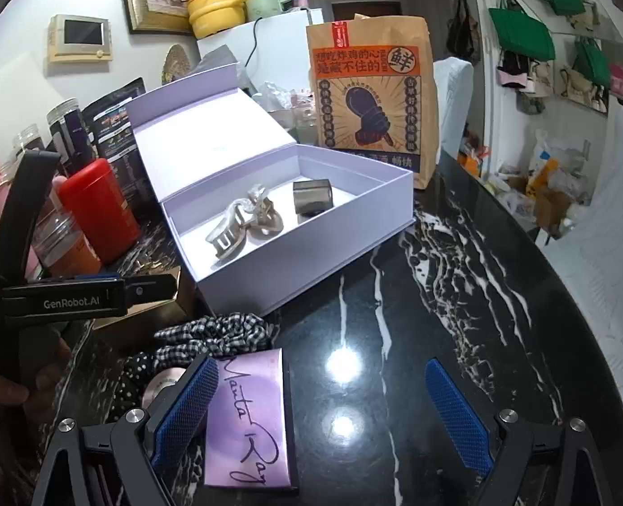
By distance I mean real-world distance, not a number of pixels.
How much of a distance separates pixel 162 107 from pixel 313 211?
0.369m

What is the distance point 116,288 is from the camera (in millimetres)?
116

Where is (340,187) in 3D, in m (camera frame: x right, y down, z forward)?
(0.037, -0.088, 0.362)

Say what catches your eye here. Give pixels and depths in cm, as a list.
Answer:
- black marble table [485, 295]: 18.6 cm

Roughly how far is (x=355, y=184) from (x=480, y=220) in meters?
0.155

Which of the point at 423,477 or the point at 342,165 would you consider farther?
the point at 342,165

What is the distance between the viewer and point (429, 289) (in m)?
0.204

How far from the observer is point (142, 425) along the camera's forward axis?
62 millimetres

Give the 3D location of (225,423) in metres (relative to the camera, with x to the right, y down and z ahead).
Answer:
(-0.050, 0.096, 0.130)

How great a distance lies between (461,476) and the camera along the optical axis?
0.093 m

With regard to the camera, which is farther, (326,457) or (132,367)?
(132,367)

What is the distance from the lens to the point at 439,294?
198 mm

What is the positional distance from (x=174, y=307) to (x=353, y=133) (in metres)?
0.295

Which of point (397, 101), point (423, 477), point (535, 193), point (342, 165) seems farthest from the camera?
point (535, 193)

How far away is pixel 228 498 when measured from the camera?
10.4 centimetres

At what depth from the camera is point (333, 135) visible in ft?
1.166

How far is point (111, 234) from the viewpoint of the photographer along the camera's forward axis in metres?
0.339

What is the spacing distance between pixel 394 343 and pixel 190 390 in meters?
0.134
